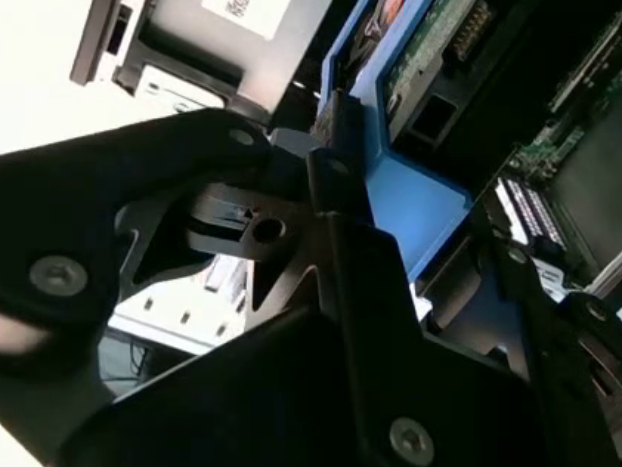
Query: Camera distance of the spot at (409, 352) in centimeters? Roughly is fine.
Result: around 8cm
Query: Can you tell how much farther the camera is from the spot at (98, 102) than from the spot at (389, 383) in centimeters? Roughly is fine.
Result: around 42cm
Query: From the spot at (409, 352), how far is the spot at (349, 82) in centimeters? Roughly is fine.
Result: around 13cm
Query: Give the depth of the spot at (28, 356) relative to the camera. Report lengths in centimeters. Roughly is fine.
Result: around 7cm
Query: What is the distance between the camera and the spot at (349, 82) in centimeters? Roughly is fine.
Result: around 20cm
